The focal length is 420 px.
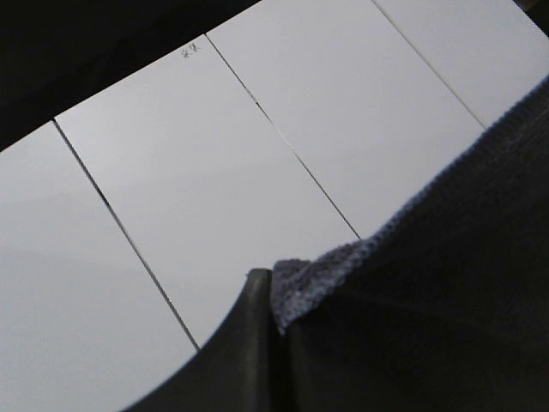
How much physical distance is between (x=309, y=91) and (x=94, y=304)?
62.7cm

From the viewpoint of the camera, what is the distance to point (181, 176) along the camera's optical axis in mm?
879

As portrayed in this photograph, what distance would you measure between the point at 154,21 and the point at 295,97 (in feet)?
5.811

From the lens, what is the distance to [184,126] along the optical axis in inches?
35.79

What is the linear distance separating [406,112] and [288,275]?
0.944 meters

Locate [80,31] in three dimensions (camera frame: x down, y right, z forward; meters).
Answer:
(-0.790, -0.976, 2.166)

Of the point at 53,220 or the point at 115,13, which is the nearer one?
the point at 53,220

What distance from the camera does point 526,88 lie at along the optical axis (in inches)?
40.83

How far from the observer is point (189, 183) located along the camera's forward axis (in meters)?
0.877

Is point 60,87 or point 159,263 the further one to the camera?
point 60,87

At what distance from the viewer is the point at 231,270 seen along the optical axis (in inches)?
33.05

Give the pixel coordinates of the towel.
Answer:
(412, 326)

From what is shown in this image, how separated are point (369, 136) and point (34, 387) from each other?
2.671 ft

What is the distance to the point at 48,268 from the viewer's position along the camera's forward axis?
800 millimetres

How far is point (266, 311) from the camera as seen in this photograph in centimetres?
9.3

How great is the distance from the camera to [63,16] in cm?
206.5

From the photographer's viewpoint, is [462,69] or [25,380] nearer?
[25,380]

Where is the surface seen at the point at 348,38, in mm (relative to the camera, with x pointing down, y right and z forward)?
(-356, 181, 1016)
